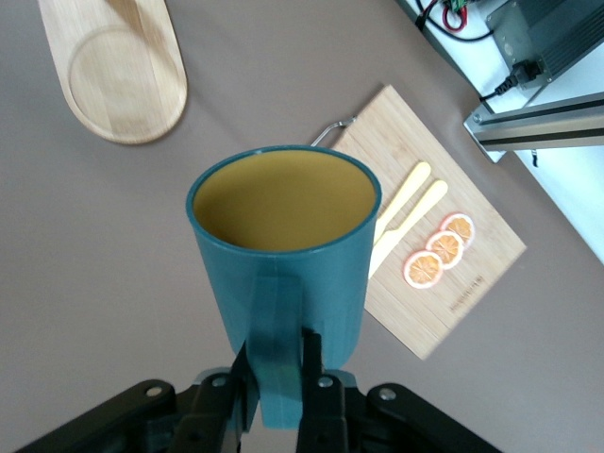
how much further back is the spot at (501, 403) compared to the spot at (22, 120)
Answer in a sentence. From the viewpoint, the spot at (501, 403) is farther than the spot at (22, 120) by approximately 208 mm.
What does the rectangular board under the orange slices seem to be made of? Light wood
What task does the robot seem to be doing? Gripping a mug by its handle
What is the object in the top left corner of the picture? A rounded wooden tray
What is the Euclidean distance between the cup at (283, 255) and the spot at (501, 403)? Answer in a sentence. In the real scene, the cup at (283, 255) and the spot at (501, 403) are separated by 671 mm, point to point.
